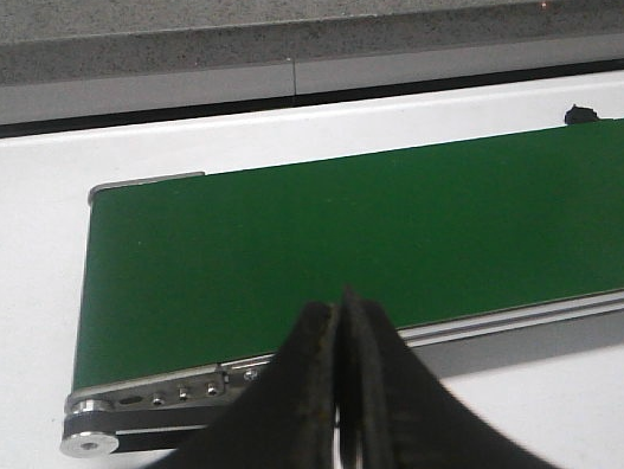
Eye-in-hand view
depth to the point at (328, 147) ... 54cm
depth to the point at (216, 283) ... 36cm
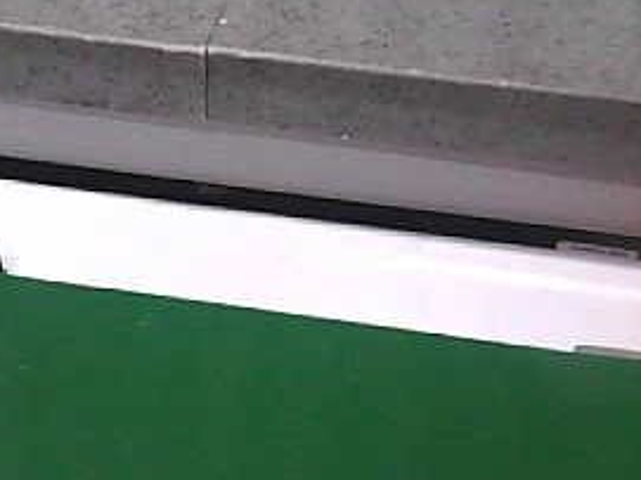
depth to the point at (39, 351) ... 41cm
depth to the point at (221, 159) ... 58cm
